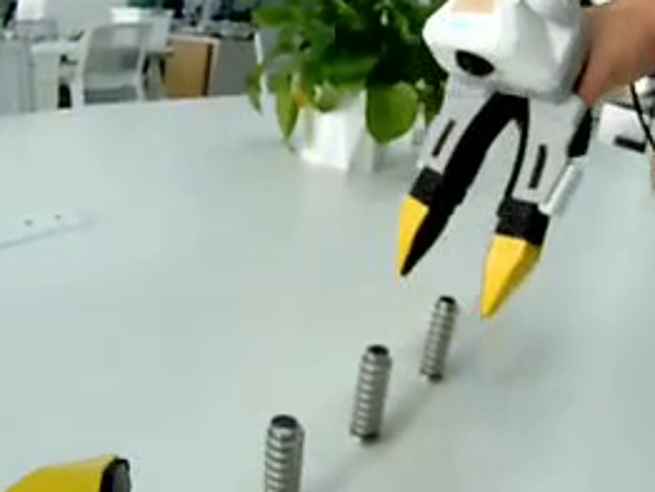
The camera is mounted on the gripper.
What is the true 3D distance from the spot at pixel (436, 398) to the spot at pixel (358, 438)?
Around 65 millimeters.
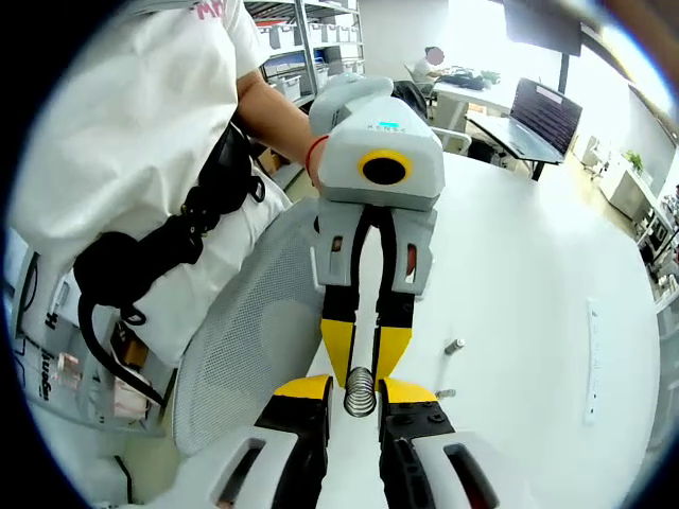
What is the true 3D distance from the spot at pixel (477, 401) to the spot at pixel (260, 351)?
Around 346 millimeters.
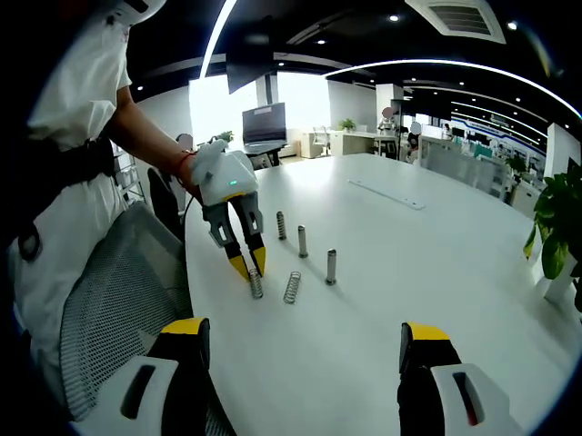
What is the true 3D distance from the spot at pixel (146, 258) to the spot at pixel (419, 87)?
Around 7183 millimeters.
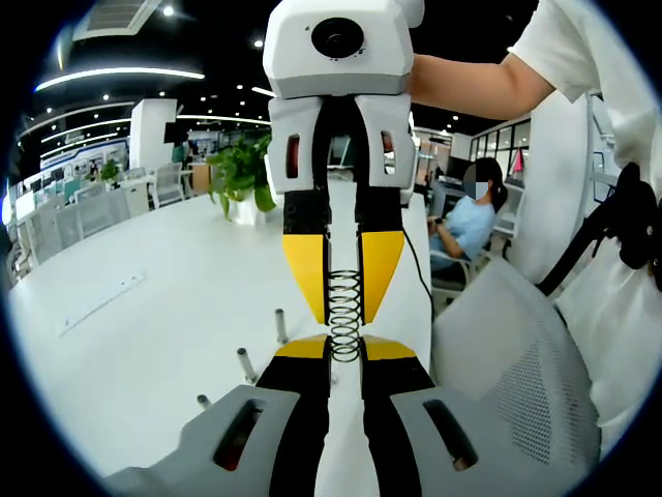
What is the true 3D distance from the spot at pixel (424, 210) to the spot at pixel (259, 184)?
Around 872 millimeters.
